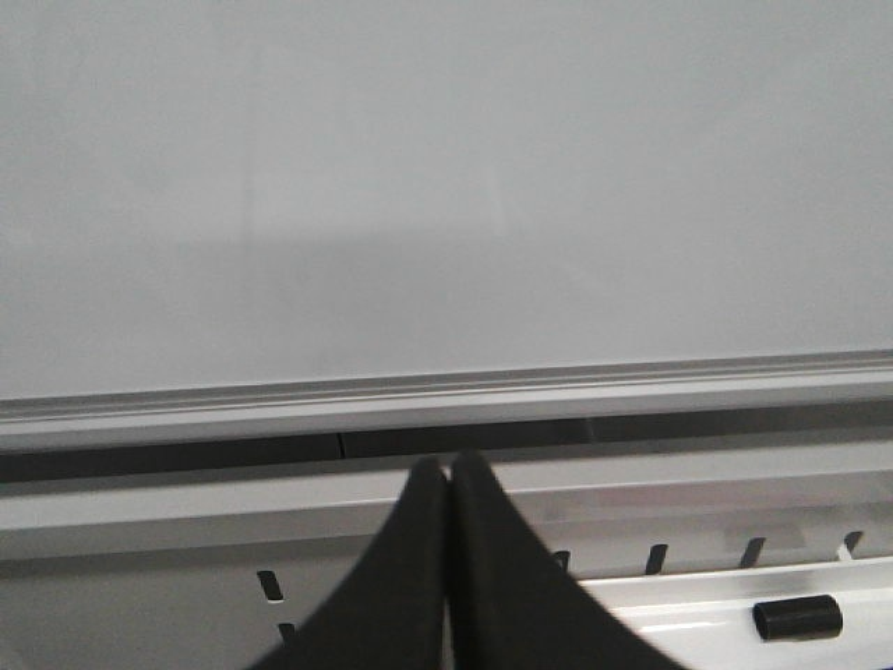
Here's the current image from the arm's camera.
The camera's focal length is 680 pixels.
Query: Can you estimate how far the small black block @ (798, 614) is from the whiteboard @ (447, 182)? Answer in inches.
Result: About 8.5 in
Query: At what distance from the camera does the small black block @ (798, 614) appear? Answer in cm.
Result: About 27.0 cm
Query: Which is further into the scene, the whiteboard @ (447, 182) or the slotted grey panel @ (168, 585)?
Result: The slotted grey panel
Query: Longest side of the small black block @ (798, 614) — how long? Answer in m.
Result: About 0.034 m
